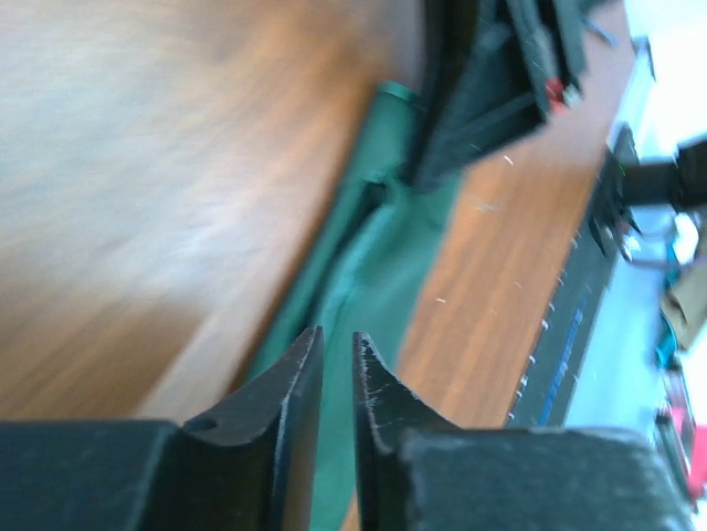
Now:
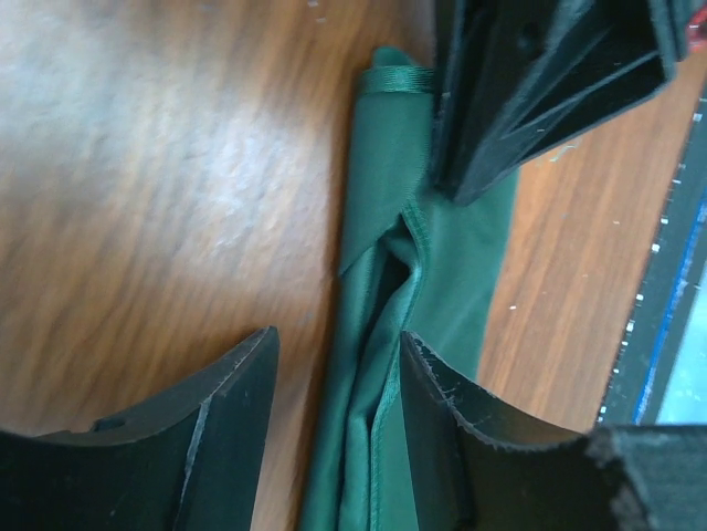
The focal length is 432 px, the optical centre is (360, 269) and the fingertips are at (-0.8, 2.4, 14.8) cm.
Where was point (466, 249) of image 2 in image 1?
[416, 227]
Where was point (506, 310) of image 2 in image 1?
[436, 299]
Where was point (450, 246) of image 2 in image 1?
[405, 220]
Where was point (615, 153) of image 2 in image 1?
[521, 232]
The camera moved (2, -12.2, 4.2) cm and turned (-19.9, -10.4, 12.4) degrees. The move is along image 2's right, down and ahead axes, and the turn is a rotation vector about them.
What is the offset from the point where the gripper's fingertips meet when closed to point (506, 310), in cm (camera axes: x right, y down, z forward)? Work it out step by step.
Match in image 1: (436, 299)
Lens distortion: small
Corrected for the turn = (436, 299) rotated by (19.9, 10.4, -12.4) degrees = (514, 116)
Parallax in y = 116 - 310 = -194 px
Pixels from centre = 116 - 269 = -153 px
Depth = (focal length * move down - pixels from centre * move ahead) / parallax = (432 * (-12.2) - (-153) * 4.2) / (-194) = (-5270.4 - (-642.6)) / (-194) = -4627.8 / (-194) = 23.9 cm
Right of the camera = (x - centre x) * depth / focal length = (506 - 360) * 23.9 / 432 = 8.1 cm
Down from the camera = (y - centre y) * depth / focal length = (310 - 269) * 23.9 / 432 = 2.3 cm
From the fingertips = (right, down, depth) - fingertips = (8.1, 2.3, 23.9) - (-0.8, 2.4, 14.8) = (8.9, -0.1, 9.1) cm
Would closing now pinch that exact spot? no
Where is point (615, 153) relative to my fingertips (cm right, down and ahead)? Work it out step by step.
Match in image 1: (521, 232)
Lens distortion: small
Corrected for the turn = (521, 232) rotated by (19.9, 10.4, -12.4) degrees = (611, 5)
Parallax in y = 5 - 153 = -148 px
Pixels from centre = 5 - 269 = -264 px
Depth = (focal length * move down - pixels from centre * move ahead) / parallax = (432 * (-12.2) - (-264) * 4.2) / (-148) = (-5270.4 - (-1108.8)) / (-148) = -4161.6 / (-148) = 28.1 cm
Right of the camera: about 16.8 cm
Down from the camera: about -7.6 cm
From the fingertips = (right, down, depth) - fingertips = (16.8, -7.6, 28.1) - (-0.8, 2.4, 14.8) = (17.6, -10.0, 13.3) cm
Would closing now pinch that exact spot? no
